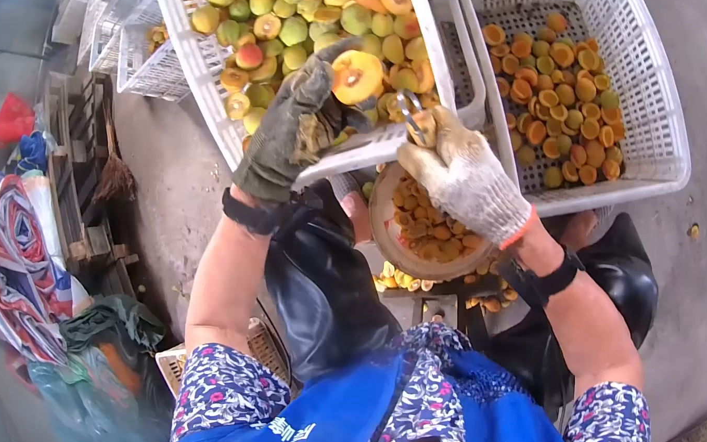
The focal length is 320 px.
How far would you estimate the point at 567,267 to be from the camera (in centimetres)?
23.7

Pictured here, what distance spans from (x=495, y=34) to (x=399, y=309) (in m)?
0.751

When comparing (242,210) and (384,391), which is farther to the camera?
(242,210)

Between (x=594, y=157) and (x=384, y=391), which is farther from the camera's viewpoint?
(x=594, y=157)

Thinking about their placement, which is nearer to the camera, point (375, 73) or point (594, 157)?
point (375, 73)

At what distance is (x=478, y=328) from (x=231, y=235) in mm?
395

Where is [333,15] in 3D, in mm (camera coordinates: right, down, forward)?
(-37, -326, 435)

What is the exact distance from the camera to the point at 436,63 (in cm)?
31.0

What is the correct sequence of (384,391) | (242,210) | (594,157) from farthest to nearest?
(594,157) → (242,210) → (384,391)

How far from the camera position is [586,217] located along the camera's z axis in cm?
56.1

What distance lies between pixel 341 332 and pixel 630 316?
0.366 metres

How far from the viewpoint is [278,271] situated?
421 millimetres

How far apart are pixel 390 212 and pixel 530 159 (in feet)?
1.155

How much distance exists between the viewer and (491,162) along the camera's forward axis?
245 millimetres

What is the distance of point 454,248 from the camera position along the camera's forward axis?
63.8 centimetres

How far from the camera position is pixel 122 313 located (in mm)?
1060

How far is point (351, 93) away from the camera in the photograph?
27.7 cm

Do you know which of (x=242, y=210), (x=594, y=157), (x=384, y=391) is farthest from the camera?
(x=594, y=157)

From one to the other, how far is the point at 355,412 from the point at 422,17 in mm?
387

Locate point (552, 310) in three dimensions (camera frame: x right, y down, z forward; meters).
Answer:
(0.184, 0.087, 0.250)

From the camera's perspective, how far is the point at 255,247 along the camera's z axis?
32.8cm

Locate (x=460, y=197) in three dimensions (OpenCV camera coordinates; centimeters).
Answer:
(8.7, -1.9, 25.0)

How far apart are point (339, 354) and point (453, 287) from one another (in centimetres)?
45.2
